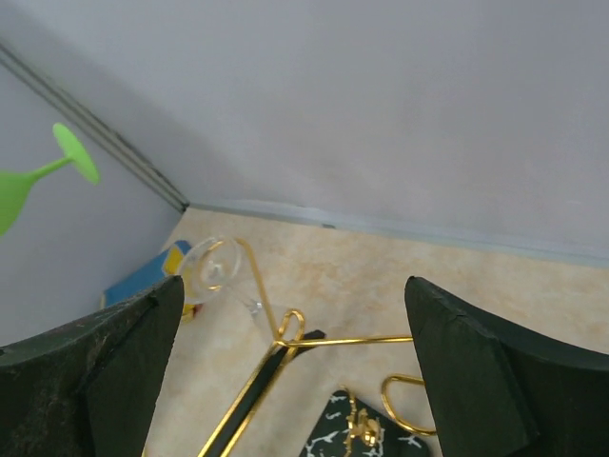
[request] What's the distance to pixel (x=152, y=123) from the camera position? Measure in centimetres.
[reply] 70.1 centimetres from the camera.
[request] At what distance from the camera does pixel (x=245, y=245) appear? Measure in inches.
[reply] Looks like 29.9 inches.
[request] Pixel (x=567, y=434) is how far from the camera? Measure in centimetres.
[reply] The camera is 6.3 centimetres from pixel (x=567, y=434).
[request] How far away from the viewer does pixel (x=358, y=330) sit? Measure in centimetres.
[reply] About 54.8 centimetres from the camera.
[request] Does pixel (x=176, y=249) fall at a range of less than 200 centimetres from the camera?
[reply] yes
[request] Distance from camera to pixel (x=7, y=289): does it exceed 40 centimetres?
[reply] yes
